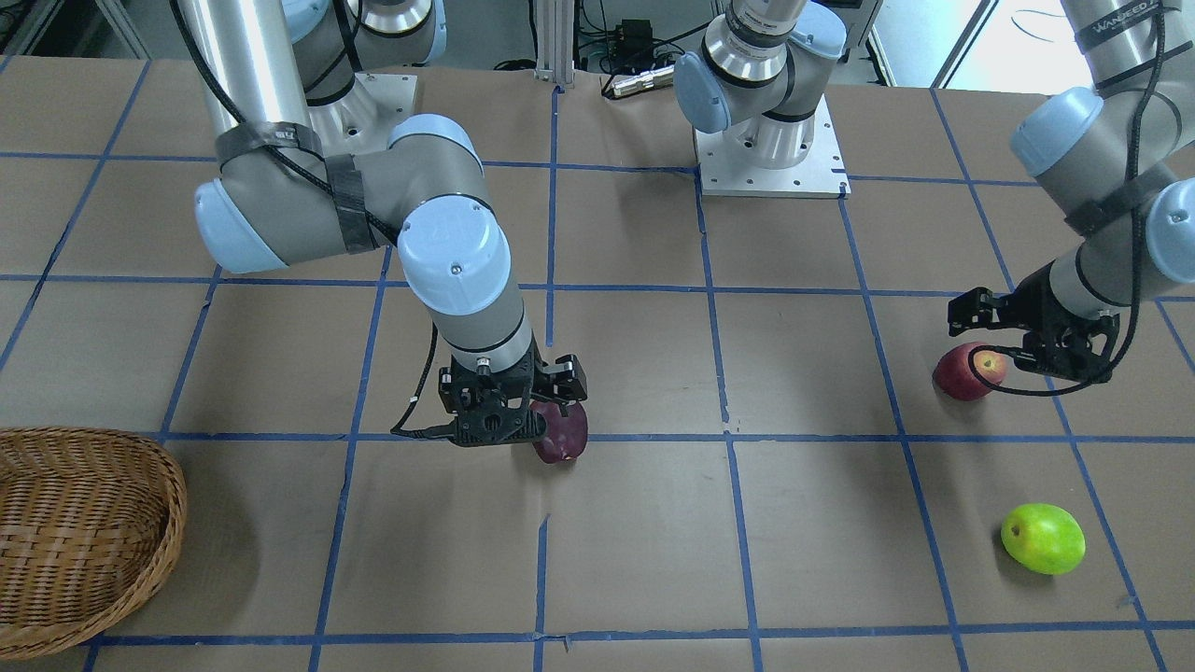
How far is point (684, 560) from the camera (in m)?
0.781
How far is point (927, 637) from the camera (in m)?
0.751
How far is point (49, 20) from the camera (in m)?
2.411
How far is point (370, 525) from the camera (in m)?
0.792
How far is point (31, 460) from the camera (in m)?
0.769
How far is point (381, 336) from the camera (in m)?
0.915
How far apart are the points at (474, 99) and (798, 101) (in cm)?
55.7
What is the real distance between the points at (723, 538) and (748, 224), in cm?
50.3
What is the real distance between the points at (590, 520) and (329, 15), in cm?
77.6
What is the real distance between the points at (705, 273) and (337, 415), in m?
0.563
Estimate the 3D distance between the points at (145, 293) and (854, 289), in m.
1.044
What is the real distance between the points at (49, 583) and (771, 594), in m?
0.814
